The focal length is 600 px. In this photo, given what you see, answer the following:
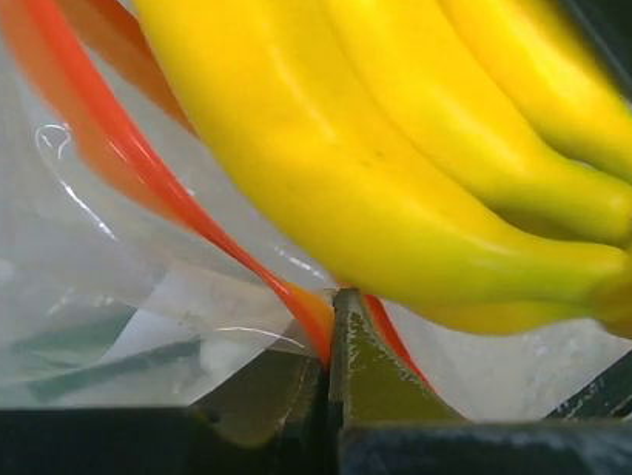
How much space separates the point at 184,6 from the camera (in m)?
0.113

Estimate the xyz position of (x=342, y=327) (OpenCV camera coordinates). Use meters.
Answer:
(0.005, 0.017, 0.116)

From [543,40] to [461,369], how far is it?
10.84 inches

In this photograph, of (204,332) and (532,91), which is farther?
(204,332)

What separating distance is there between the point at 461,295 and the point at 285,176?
0.046 m

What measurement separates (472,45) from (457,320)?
67 mm

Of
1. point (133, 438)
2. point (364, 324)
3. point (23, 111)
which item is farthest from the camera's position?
point (23, 111)

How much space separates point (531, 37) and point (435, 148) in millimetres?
36

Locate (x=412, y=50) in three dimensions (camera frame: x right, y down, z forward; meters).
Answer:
(0.021, -0.041, 0.128)

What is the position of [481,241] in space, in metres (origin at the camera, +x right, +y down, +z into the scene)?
(0.035, 0.001, 0.125)

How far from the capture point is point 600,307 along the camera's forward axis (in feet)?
0.428

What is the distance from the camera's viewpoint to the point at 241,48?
0.115 m

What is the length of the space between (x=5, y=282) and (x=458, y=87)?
0.273 meters

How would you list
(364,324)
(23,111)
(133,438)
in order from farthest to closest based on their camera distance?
1. (23,111)
2. (364,324)
3. (133,438)

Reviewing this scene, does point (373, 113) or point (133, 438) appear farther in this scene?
point (373, 113)

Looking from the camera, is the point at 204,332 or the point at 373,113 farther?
the point at 204,332

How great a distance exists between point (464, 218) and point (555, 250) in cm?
2.3

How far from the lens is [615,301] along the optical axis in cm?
12.6

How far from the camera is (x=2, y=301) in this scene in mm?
320

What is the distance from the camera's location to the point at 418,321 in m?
0.366

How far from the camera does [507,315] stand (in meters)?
0.147

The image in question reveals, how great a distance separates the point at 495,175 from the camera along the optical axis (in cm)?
13.2

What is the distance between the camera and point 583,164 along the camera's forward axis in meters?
0.140
